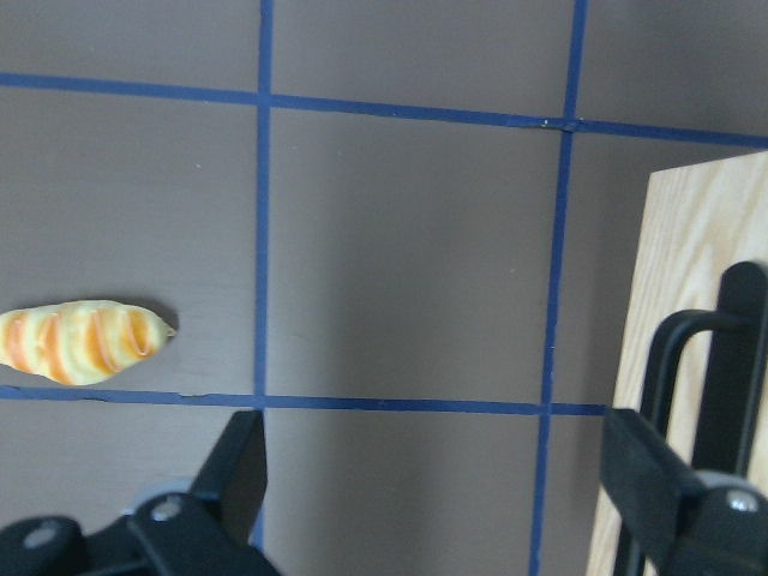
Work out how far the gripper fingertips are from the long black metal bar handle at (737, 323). Approximately 16.7 centimetres.
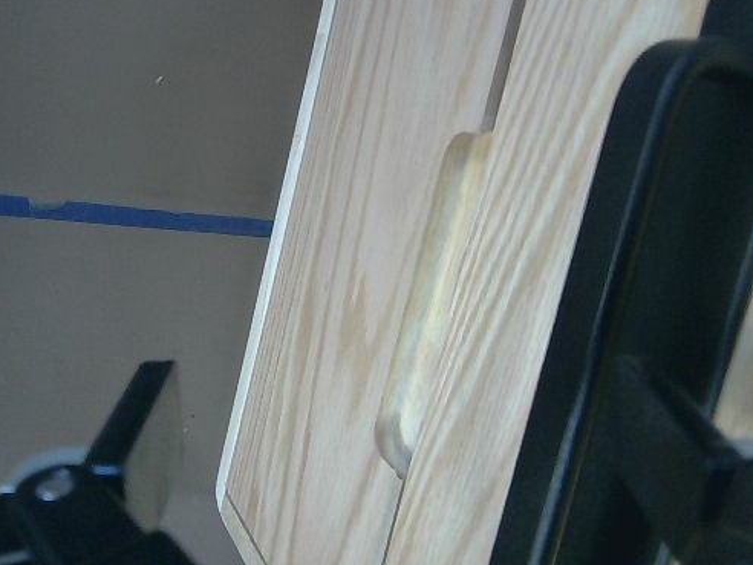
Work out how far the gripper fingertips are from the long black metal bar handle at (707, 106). Approximately 8.9 centimetres.
